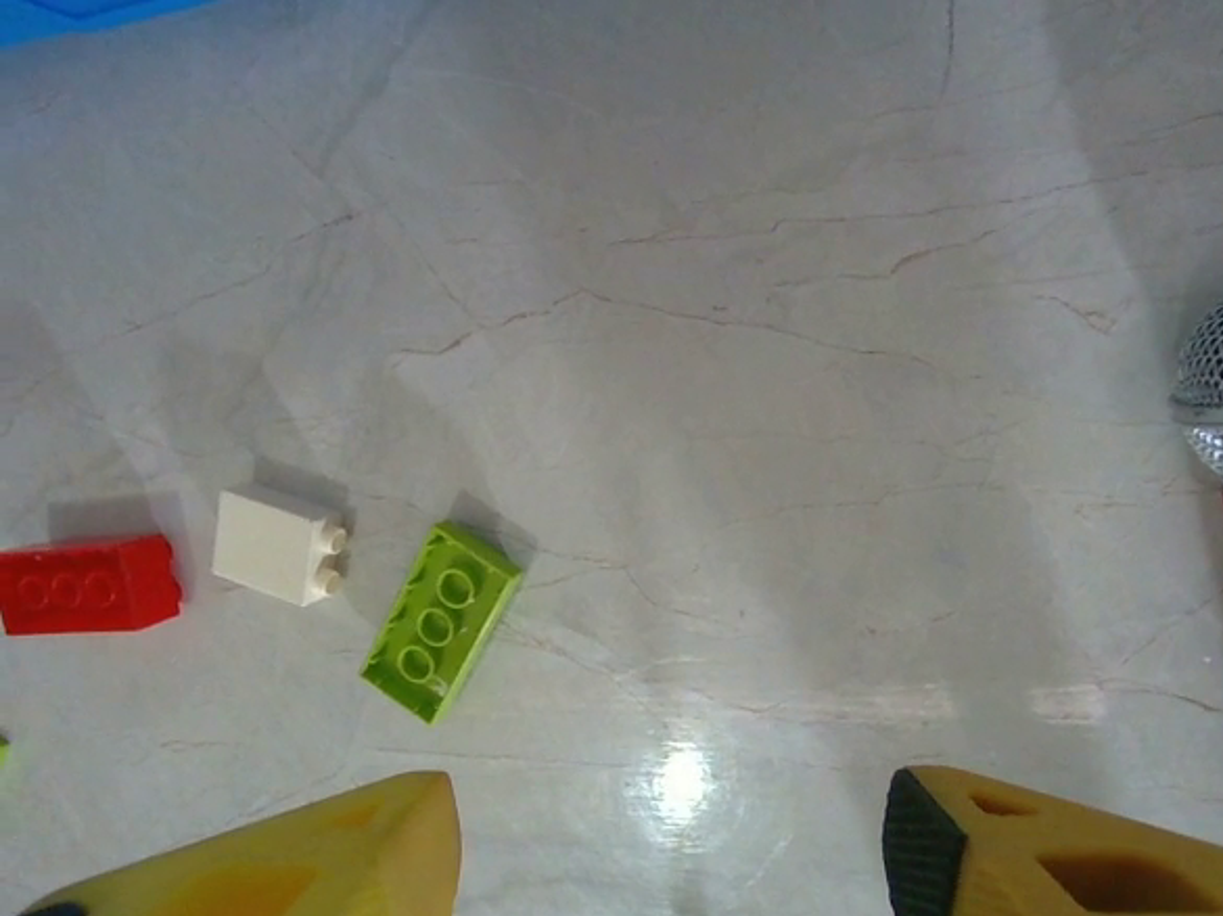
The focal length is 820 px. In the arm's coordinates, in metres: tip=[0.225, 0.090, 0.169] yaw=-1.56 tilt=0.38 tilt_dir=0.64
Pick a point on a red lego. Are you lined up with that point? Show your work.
Red lego: at (80, 586)
Spot straight below the gripper: (792, 541)
Gap right in the image ≈ -0.252 m
Gap up in the image ≈ -0.022 m
Image right, in the arm's axes = (cos(yaw), sin(yaw)) = (cos(-1.56), sin(-1.56)) = (0.011, -1.000)
Image up, in the arm's axes = (-sin(yaw), cos(yaw)) = (1.000, 0.011)
Move = gap right × image right + gap up × image up = -0.252 × (0.011, -1.000) + (-0.022) × (1.000, 0.011) = (-0.025, 0.252) m
Target = tip + move = (0.225, 0.090) + (-0.025, 0.252) = (0.200, 0.342) m
Distance to move = √((-0.025)² + 0.252²) = 0.253 m
Lined up (within 0.02 m)? 0.253 ≥ 0.02, so no
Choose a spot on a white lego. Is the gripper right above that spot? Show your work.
White lego: at (277, 544)
Spot straight below the gripper: (792, 541)
Gap right in the image ≈ -0.171 m
Gap up in the image ≈ -0.005 m
Image right, in the arm's axes = (cos(yaw), sin(yaw)) = (cos(-1.56), sin(-1.56)) = (0.011, -1.000)
Image up, in the arm's axes = (-sin(yaw), cos(yaw)) = (1.000, 0.011)
Move = gap right × image right + gap up × image up = -0.171 × (0.011, -1.000) + (-0.005) × (1.000, 0.011) = (-0.007, 0.171) m
Target = tip + move = (0.225, 0.090) + (-0.007, 0.171) = (0.218, 0.261) m
Distance to move = √((-0.007)² + 0.171²) = 0.171 m
Lined up (within 0.02 m)? 0.171 ≥ 0.02, so no
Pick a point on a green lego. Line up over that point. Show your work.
Green lego: at (463, 584)
Spot straight below the gripper: (792, 541)
Gap right in the image ≈ -0.106 m
Gap up in the image ≈ -0.017 m
Image right, in the arm's axes = (cos(yaw), sin(yaw)) = (cos(-1.56), sin(-1.56)) = (0.011, -1.000)
Image up, in the arm's axes = (-sin(yaw), cos(yaw)) = (1.000, 0.011)
Move = gap right × image right + gap up × image up = -0.106 × (0.011, -1.000) + (-0.017) × (1.000, 0.011) = (-0.018, 0.106) m
Target = tip + move = (0.225, 0.090) + (-0.018, 0.106) = (0.207, 0.196) m
Distance to move = √((-0.018)² + 0.106²) = 0.108 m
Lined up before the move (within 0.02 m)? 0.108 ≥ 0.02, so no
